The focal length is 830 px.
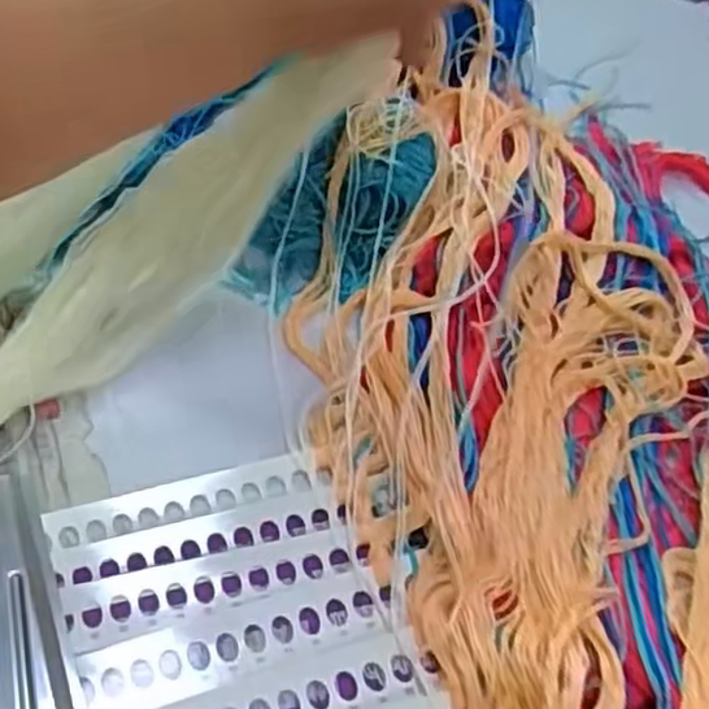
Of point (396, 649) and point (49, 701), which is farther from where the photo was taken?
point (396, 649)

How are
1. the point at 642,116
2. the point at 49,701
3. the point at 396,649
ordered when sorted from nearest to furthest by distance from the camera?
the point at 49,701 → the point at 396,649 → the point at 642,116

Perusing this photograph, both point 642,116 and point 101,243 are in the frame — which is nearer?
point 101,243

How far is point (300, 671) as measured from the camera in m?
0.385

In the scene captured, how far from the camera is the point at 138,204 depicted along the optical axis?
44.0cm

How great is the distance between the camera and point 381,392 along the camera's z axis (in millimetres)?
461

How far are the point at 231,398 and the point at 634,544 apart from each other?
20.7cm

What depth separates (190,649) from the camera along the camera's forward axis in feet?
1.242

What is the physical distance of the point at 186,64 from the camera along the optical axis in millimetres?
335

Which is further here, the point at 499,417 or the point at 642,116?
the point at 642,116

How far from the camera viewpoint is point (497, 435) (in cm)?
45.8

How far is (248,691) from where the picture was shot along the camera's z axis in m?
0.375

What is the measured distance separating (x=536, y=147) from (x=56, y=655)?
0.425m

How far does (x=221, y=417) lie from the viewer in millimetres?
452

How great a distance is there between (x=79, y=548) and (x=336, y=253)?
23.3 cm

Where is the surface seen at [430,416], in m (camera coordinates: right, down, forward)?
(0.033, 0.031, 0.452)

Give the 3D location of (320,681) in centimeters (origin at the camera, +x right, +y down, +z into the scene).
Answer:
(-2.0, 14.6, 38.5)

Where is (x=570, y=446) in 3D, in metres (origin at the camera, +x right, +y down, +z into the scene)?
(0.102, 0.046, 0.471)

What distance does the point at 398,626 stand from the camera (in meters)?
0.404

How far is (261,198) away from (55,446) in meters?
0.175

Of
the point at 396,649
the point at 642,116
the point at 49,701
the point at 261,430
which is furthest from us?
the point at 642,116

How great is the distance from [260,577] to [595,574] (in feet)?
0.499

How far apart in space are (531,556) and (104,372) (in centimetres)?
23.0
